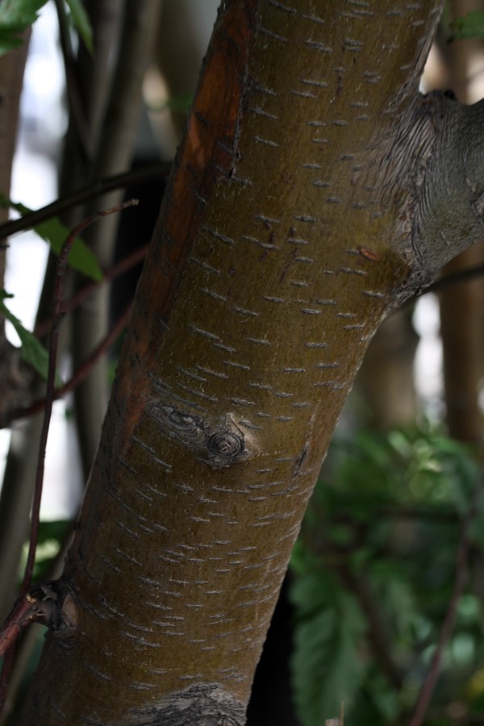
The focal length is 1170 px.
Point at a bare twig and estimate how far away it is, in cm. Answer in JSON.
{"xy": [52, 377], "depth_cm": 53.1}
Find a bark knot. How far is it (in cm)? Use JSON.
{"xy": [203, 435], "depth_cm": 51.2}
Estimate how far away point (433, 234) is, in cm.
50.3
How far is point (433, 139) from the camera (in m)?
0.498
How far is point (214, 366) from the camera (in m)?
0.506
